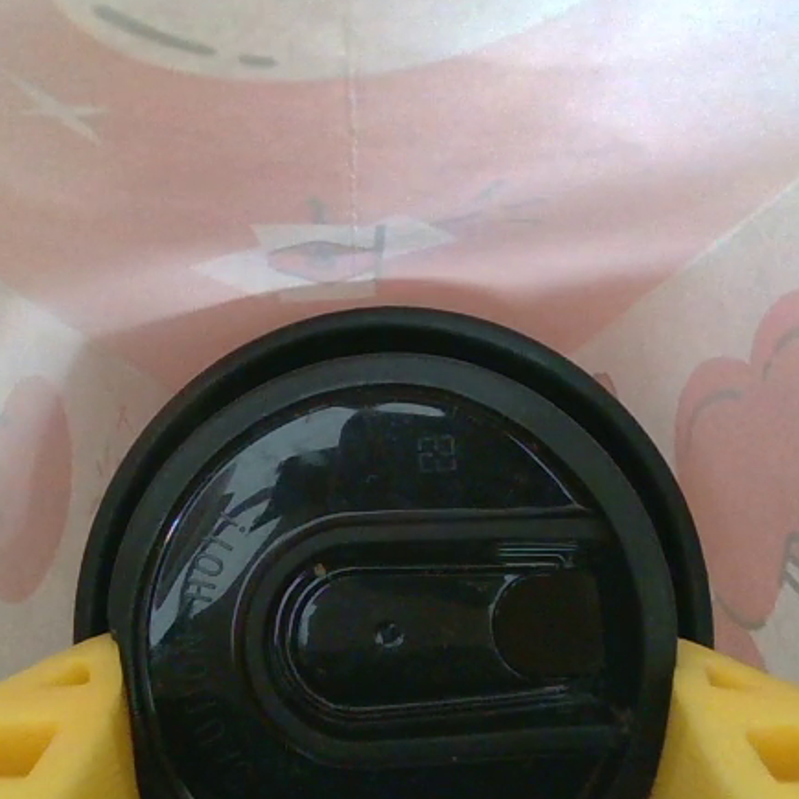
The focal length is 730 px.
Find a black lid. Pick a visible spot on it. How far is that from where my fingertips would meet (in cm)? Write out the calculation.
Where the fingertips would meet: at (392, 685), depth ≈ 9.4 cm
Black lid: at (394, 577), depth ≈ 8.5 cm
Ahead = object depth - fingertip depth = 8.5 - 9.4 = -0.9 cm
Right of the fingertips ≈ 0.0 cm
Down from the fingertips ≈ -1.6 cm
Total distance = √(ahead² + right² + down²) = √((-0.9)² + 0.0² + (-1.6)²) = 1.8 cm
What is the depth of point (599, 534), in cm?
8.4
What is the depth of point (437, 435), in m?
0.088
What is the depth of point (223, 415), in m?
0.088
